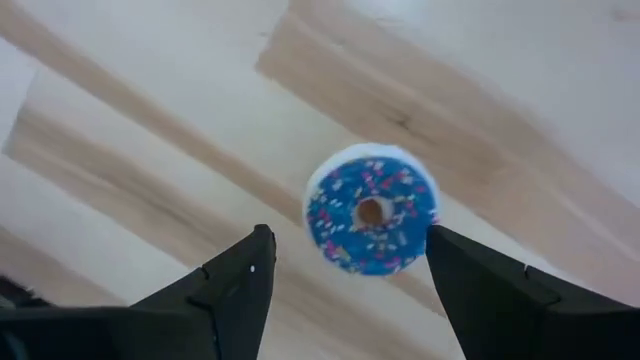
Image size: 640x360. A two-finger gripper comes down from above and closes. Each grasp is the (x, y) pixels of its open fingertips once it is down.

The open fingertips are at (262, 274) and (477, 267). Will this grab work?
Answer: No

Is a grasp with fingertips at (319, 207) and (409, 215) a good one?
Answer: No

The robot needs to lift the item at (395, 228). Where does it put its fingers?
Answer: [[279, 223], [459, 185]]

